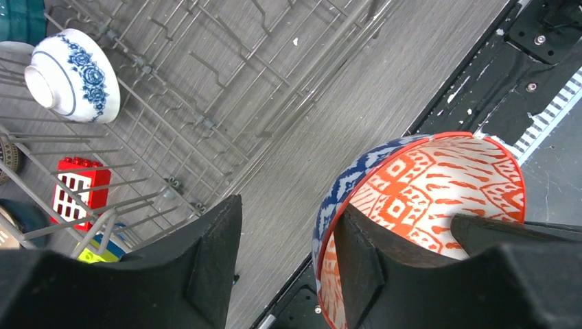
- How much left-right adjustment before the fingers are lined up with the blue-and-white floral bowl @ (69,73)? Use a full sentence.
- Measured sideways from the fingers, the position of the blue-and-white floral bowl @ (69,73) is 245 millimeters to the left.
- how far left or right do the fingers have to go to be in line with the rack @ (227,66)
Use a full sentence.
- Laterally, the rack @ (227,66) lies away from the gripper tips by 87 millimeters to the left.
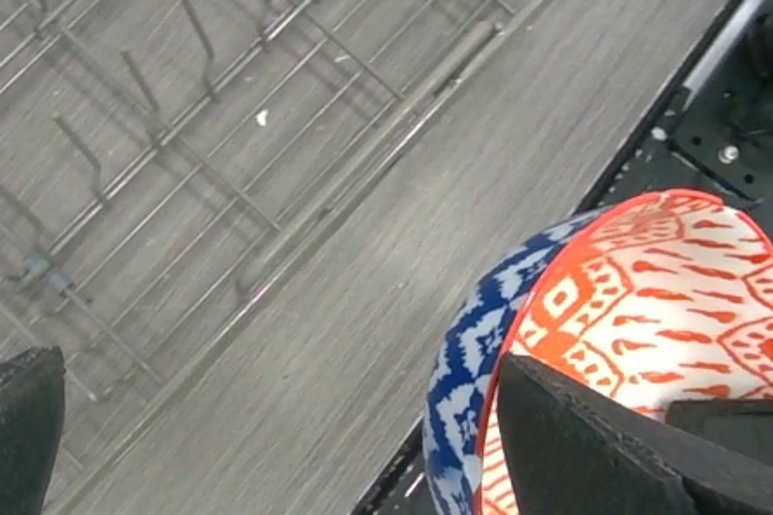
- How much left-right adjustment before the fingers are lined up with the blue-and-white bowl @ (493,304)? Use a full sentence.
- Measured sideways from the fingers, the position of the blue-and-white bowl @ (493,304) is 46 millimeters to the right.
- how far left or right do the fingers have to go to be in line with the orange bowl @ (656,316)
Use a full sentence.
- Laterally, the orange bowl @ (656,316) lies away from the gripper tips by 109 millimeters to the right.
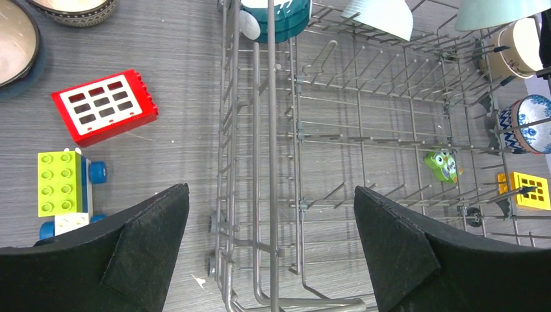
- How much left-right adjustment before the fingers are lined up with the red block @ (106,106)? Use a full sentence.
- Measured sideways from the fingers, the position of the red block @ (106,106) is 202 millimeters to the left.
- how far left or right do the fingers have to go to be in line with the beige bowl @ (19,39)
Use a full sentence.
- Laterally, the beige bowl @ (19,39) lies away from the gripper tips by 298 millimeters to the left.
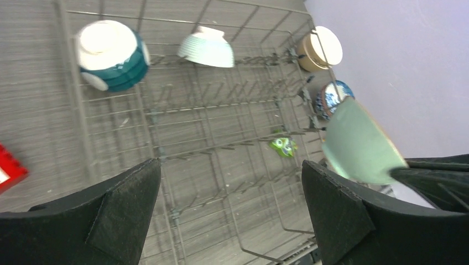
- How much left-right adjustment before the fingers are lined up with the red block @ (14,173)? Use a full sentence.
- Measured sideways from the fingers, the position of the red block @ (14,173) is 307 millimeters to the left.
